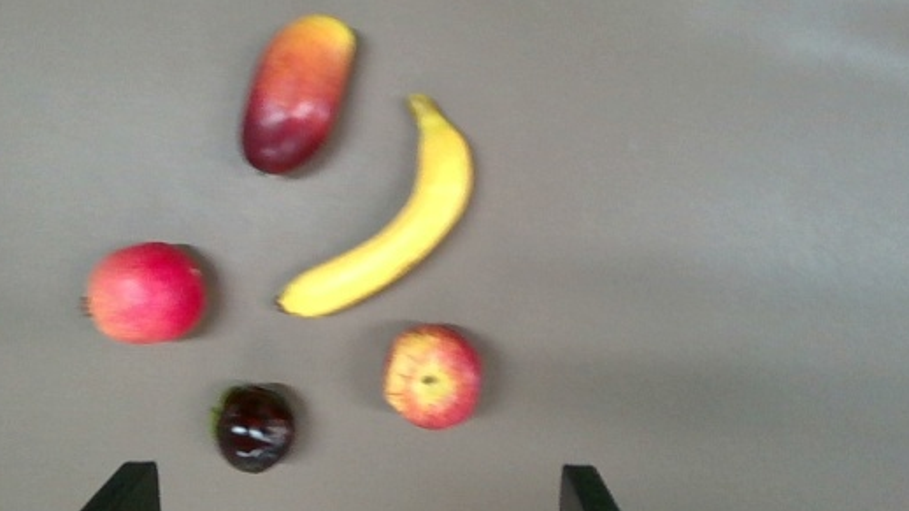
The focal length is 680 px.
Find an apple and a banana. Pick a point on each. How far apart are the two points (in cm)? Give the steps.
Apple: at (434, 367), depth ≈ 46.3 cm
Banana: at (367, 269), depth ≈ 48.7 cm
Offset across the image ≈ 8.1 cm
Depth offset = 48.7 − 46.3 = 2.4 cm
Distance = √(offset across the image² + depth offset²) = √(8.1² + 2.4²) = 8.4 cm
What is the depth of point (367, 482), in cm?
52.7
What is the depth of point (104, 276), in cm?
47.7
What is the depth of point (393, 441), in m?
0.526
